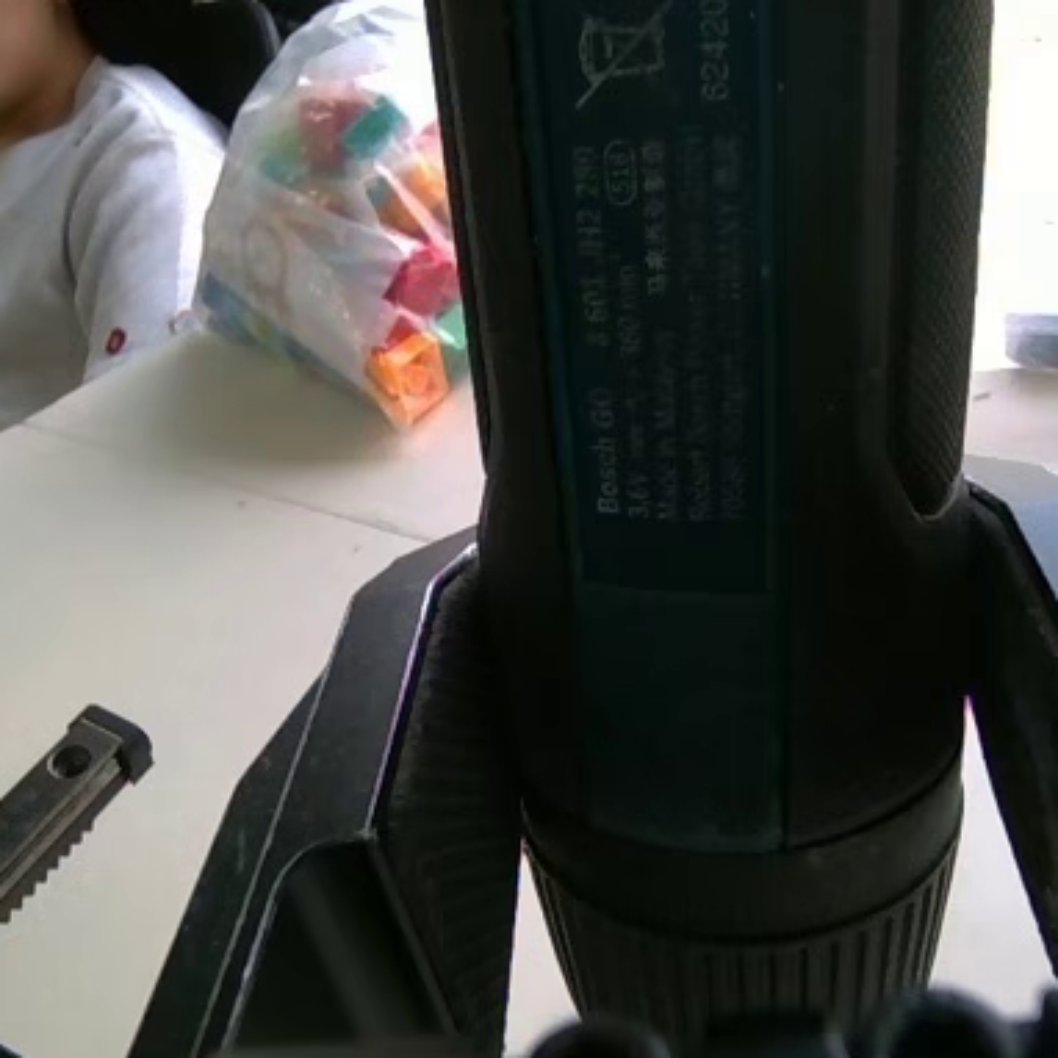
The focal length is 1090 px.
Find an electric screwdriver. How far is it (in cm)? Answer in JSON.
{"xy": [715, 45], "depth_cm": 5.7}
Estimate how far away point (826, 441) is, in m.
0.065
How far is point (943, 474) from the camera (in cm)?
7.0
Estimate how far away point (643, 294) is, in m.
0.062
